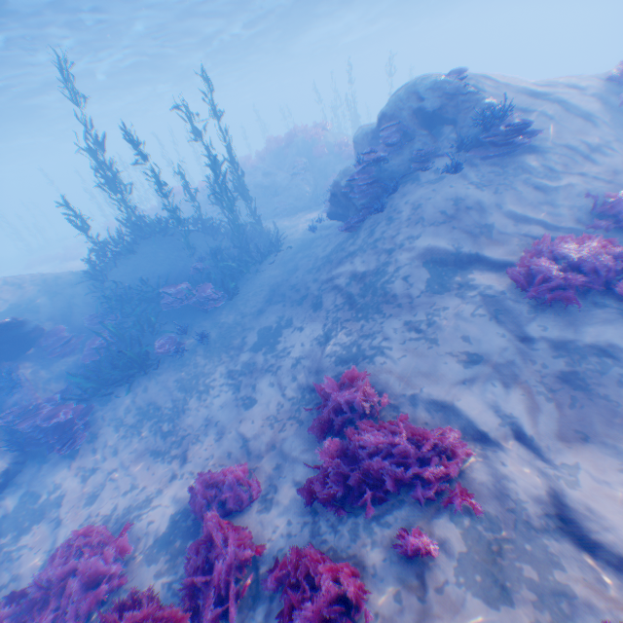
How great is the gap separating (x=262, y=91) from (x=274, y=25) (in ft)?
141

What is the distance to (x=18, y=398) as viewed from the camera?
980 centimetres

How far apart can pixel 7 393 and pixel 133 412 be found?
416cm

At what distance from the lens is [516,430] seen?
16.0ft

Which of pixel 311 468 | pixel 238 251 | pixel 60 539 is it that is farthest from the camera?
pixel 238 251

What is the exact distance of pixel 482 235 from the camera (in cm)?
761

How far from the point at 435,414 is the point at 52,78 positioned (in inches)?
1379

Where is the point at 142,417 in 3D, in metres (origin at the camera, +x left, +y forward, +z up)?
(5.12, 9.45, -3.20)

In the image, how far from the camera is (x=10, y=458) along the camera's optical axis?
8703 mm

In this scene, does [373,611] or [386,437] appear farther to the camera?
[386,437]

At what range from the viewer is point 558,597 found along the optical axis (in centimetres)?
298

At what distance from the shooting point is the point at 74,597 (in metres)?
5.10

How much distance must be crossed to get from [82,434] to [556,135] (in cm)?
1607

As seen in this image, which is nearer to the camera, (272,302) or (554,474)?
(554,474)

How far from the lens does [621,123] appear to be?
8.95 m

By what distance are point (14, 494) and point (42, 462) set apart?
33.7 inches

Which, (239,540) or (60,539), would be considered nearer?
(239,540)

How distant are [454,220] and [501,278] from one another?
210 centimetres

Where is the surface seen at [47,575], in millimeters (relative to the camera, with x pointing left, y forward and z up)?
(4696, 5535, -4696)

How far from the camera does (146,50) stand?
24.5 metres

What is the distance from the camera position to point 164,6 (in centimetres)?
1884

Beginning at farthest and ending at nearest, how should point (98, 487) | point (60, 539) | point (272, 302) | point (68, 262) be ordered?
point (68, 262) → point (272, 302) → point (98, 487) → point (60, 539)

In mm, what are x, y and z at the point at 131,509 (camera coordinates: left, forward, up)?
(4061, 7043, -4479)
